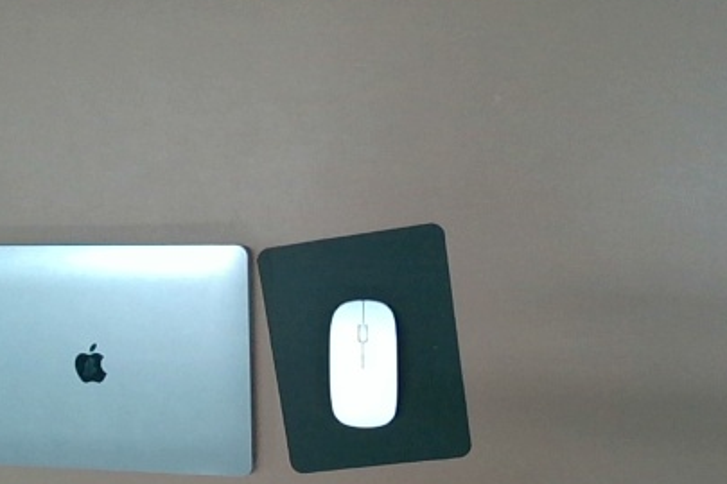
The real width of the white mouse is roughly 2.2 inches.
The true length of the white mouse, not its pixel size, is 4.4 inches.
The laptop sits 25.3 inches from the camera.
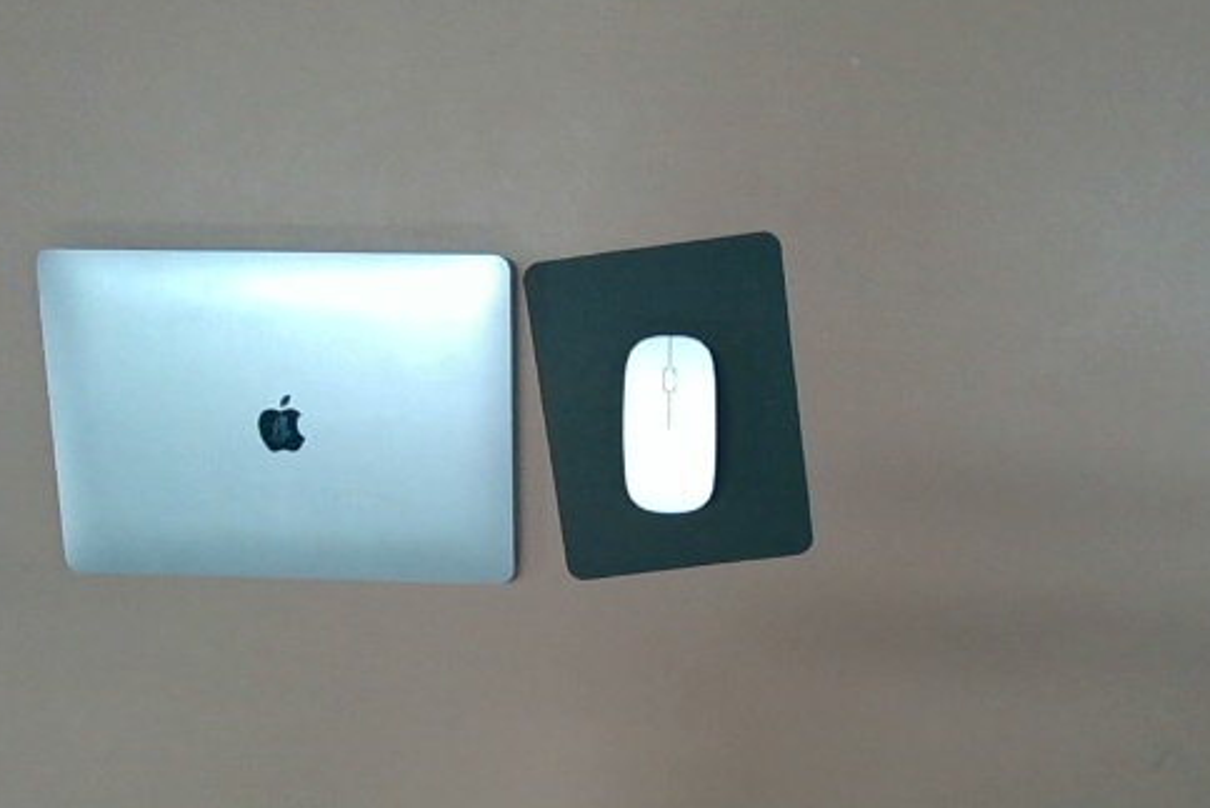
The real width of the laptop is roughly 8.3 inches.
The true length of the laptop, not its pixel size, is 12.0 inches.
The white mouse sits 23.9 inches from the camera.
